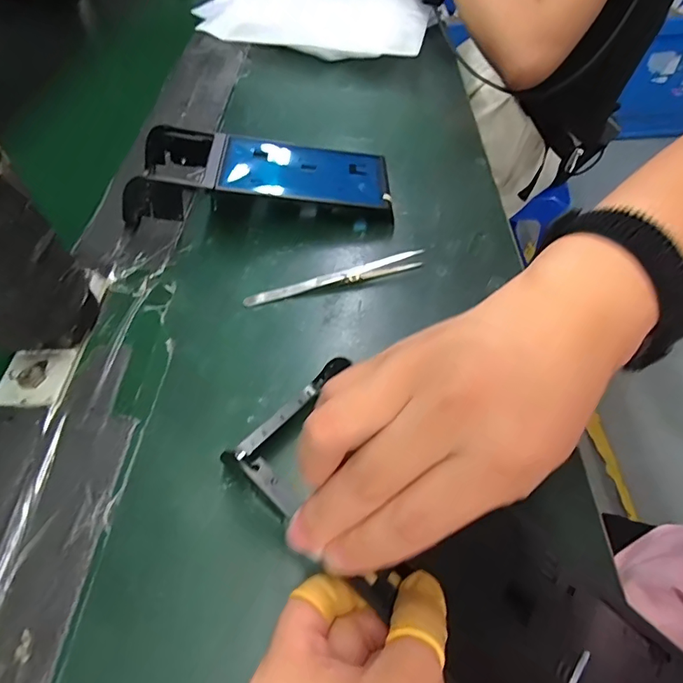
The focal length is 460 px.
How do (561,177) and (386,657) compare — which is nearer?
(386,657)

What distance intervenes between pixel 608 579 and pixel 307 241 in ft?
0.925

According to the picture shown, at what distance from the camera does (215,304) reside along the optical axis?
1.058 feet

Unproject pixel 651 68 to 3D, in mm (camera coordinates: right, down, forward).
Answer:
(1078, -950, 1613)

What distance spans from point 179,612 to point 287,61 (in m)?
0.559

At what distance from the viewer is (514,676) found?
186mm

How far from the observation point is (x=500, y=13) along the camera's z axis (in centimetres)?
49.8

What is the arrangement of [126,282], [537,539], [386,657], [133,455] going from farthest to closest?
[126,282] → [133,455] → [537,539] → [386,657]

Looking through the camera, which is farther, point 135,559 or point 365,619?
point 135,559

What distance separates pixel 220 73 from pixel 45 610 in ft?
1.788

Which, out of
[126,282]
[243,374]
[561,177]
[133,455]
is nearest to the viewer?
[133,455]

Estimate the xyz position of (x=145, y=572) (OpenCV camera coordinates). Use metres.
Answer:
(-0.094, 0.110, 0.222)

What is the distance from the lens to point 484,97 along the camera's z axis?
2.384 ft

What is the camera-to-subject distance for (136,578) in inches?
8.68

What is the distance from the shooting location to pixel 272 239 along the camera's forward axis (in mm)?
365

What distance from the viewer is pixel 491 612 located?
0.203 metres

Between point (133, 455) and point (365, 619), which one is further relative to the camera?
point (133, 455)

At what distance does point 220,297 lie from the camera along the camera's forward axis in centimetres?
32.6

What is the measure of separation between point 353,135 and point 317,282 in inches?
8.63

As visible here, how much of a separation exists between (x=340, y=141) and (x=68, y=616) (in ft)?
1.418

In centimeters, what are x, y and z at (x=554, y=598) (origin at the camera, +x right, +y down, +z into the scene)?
(9.4, 11.4, 20.5)

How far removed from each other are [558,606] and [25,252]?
0.311 meters

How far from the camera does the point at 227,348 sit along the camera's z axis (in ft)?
0.989
